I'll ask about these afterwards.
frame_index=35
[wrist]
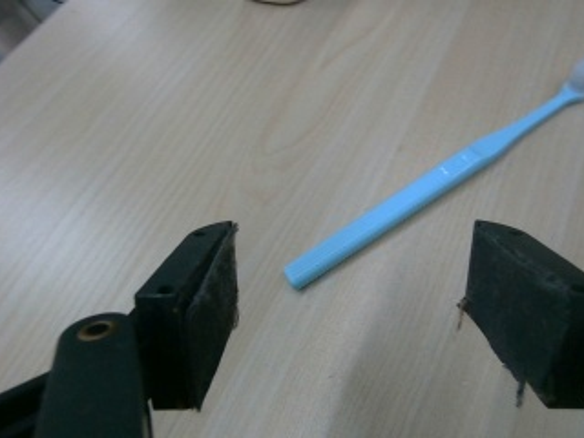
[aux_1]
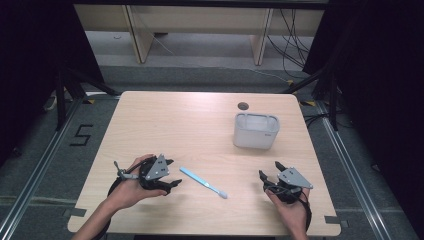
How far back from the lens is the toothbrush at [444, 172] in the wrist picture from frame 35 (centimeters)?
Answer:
About 17.6 cm.
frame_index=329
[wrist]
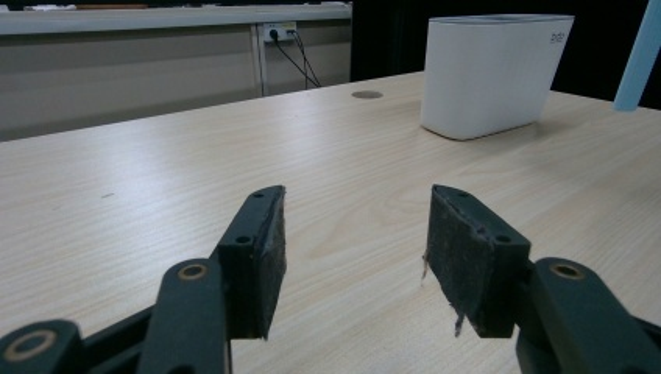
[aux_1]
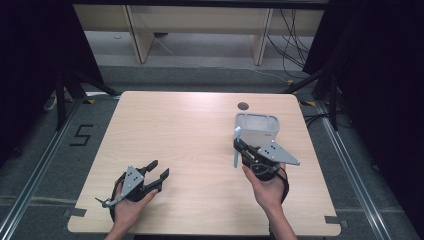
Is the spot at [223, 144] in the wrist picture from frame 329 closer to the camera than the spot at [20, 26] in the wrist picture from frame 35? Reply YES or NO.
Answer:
YES.
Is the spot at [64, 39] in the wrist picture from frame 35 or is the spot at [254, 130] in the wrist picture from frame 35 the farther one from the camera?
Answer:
The spot at [64, 39] in the wrist picture from frame 35.
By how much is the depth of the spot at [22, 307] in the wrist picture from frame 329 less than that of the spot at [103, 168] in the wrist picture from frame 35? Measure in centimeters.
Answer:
9.9 cm.
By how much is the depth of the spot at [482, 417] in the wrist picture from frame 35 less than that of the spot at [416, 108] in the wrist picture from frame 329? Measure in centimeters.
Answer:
32.4 cm.
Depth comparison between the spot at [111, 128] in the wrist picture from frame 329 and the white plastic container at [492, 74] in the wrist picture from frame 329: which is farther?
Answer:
The spot at [111, 128] in the wrist picture from frame 329.
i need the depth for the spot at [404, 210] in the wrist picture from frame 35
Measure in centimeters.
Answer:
About 17.3 cm.
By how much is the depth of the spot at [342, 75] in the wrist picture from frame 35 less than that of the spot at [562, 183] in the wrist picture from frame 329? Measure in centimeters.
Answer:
4.0 cm.
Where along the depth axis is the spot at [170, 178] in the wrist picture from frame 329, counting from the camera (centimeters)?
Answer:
About 28.3 cm.
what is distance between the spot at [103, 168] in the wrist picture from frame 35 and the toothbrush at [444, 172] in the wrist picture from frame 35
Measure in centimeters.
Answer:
About 21.0 cm.
